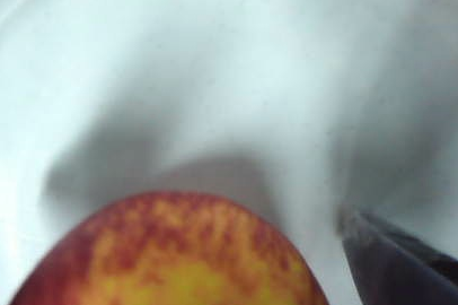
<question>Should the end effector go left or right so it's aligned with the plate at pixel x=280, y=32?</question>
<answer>right</answer>
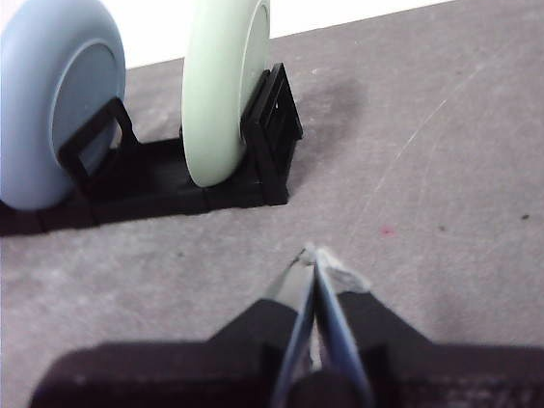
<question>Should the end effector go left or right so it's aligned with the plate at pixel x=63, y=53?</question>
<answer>left</answer>
